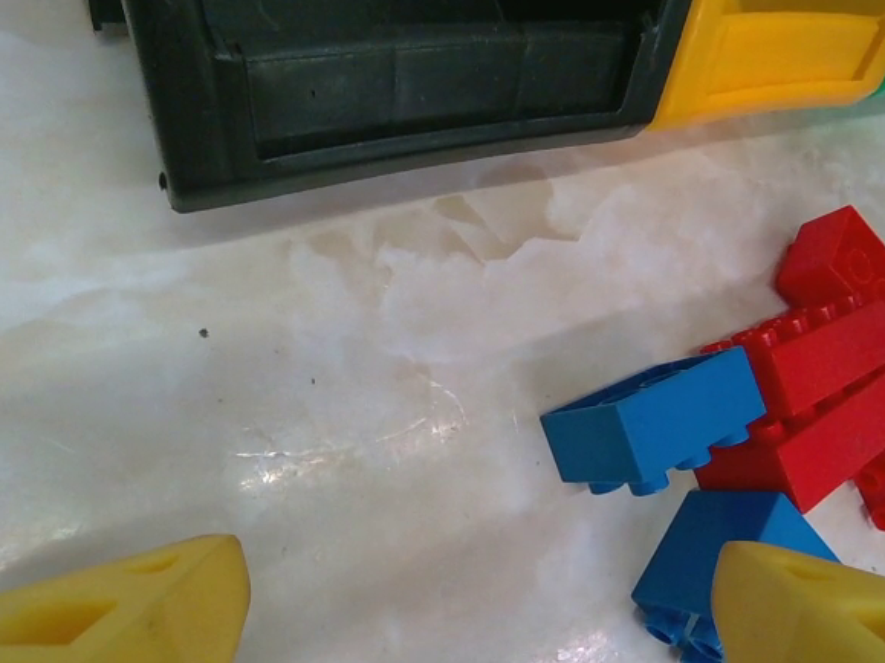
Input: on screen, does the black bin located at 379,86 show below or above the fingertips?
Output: above
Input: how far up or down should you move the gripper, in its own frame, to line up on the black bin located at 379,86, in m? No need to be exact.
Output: 0.07 up
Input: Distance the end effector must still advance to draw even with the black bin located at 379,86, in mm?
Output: 55
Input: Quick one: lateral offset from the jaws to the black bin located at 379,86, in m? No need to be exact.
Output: 0.02 left
